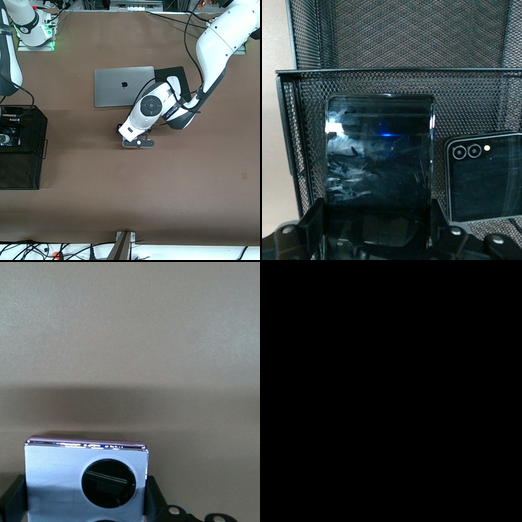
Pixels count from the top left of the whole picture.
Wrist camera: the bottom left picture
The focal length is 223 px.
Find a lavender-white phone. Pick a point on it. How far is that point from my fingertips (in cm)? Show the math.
Where the fingertips would meet: pixel (85, 483), depth ~ 16.4 cm
Lavender-white phone: pixel (87, 489), depth ~ 13.2 cm
Ahead = object depth - fingertip depth = 13.2 - 16.4 = -3.2 cm
Right of the fingertips ~ 0.3 cm
Down from the fingertips ~ -0.8 cm
Straight-line distance = sqrt(ahead**2 + right**2 + down**2) = sqrt((-3.2)**2 + 0.3**2 + (-0.8)**2) = 3.3 cm
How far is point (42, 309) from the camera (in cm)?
14.8
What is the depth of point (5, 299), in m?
0.14
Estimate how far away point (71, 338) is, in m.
0.15
